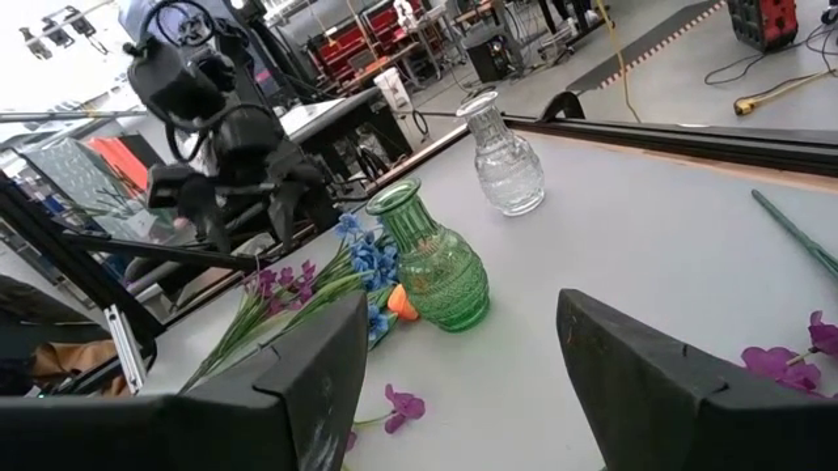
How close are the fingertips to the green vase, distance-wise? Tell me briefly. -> Distance from the fingertips to the green vase: 23.6 centimeters.
